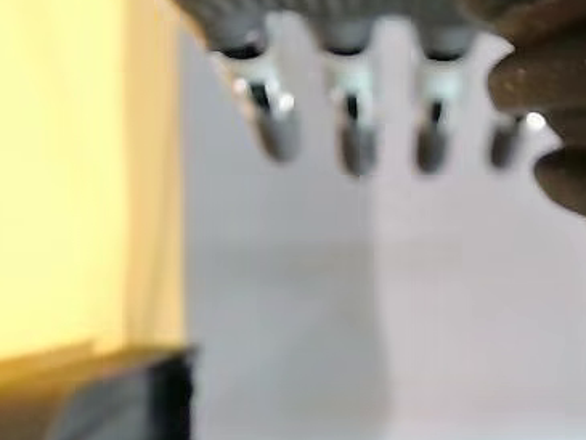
Please tell me the depth of pixel (365, 230) as seen from the camera.
Approx. 82.7 centimetres.
Compute the depth of pixel (371, 391) in camera coordinates.
Approx. 80.3 centimetres.
what is distance of pixel (82, 48) to the camera
Approx. 27.9 centimetres.
What is the depth value of pixel (371, 310)?
Approx. 81.4 centimetres.
distance from camera to pixel (326, 15)?
Approx. 9.9 centimetres.
Looking at this photo, is pixel (336, 227) farther from the camera than pixel (12, 235)? Reply YES or NO.
YES.
